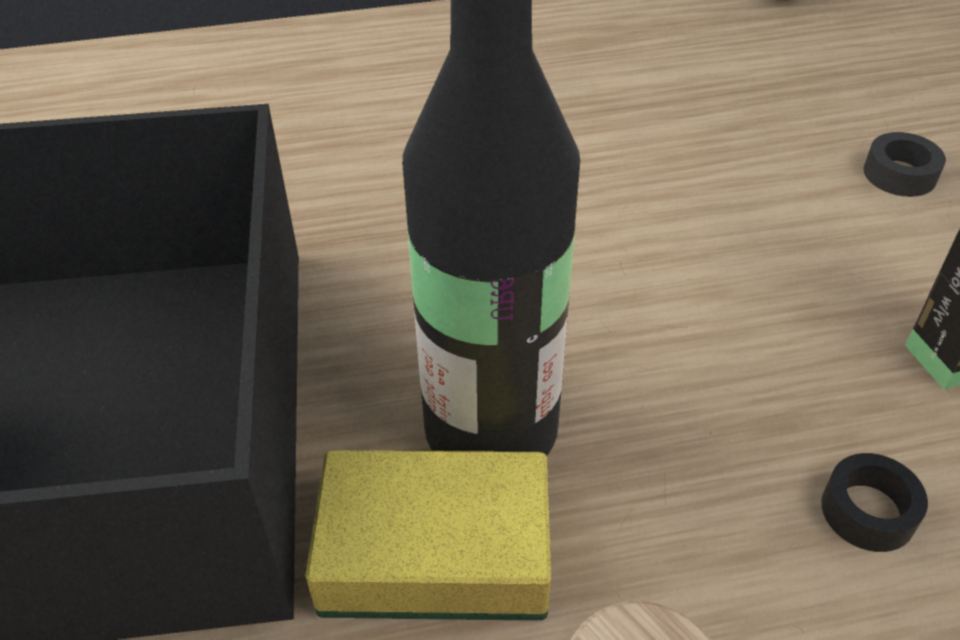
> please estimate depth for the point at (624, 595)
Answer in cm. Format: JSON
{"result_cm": 47.3}
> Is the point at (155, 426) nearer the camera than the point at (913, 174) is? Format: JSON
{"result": true}
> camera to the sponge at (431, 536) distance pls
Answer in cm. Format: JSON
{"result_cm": 45.2}
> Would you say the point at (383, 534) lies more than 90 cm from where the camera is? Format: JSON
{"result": false}
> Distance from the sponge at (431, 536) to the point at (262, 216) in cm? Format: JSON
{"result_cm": 18.0}
